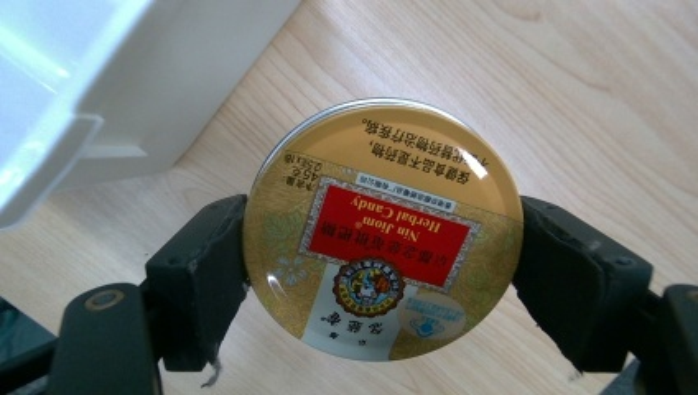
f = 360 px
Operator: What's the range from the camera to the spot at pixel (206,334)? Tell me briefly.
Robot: The distance from the camera to the spot at pixel (206,334) is 2.8 inches.
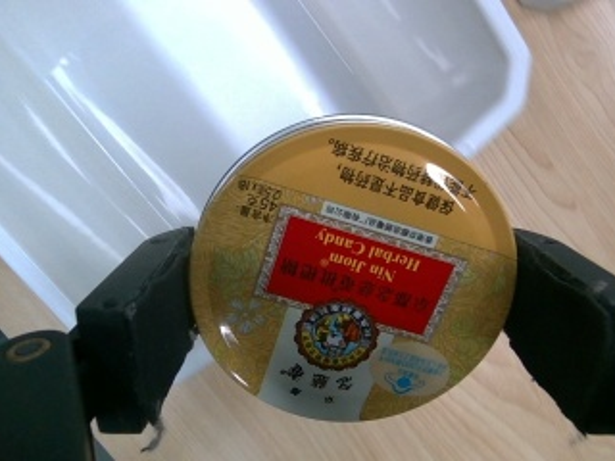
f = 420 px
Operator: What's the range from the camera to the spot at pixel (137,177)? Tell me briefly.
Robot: The distance from the camera to the spot at pixel (137,177) is 10.0 inches.
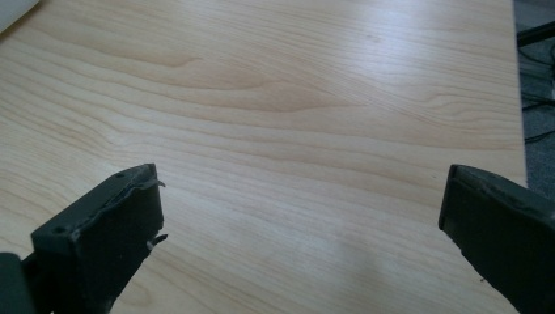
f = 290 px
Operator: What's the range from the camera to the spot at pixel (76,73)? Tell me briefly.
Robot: The distance from the camera to the spot at pixel (76,73) is 6.8 inches.
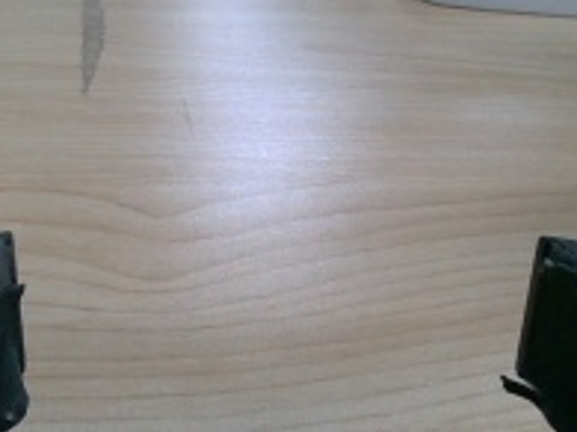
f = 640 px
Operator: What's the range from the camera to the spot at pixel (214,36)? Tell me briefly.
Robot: The distance from the camera to the spot at pixel (214,36) is 11.0 inches.
